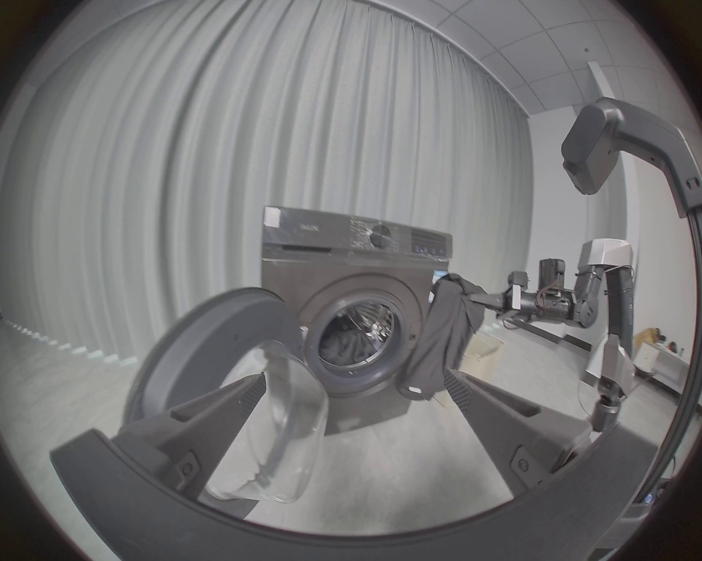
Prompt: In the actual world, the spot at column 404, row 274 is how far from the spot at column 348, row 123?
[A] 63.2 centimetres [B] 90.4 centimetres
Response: [B]

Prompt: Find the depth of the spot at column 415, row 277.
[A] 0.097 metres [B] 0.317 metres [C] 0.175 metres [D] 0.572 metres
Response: [D]

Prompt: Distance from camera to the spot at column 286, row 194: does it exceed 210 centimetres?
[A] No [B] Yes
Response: [A]

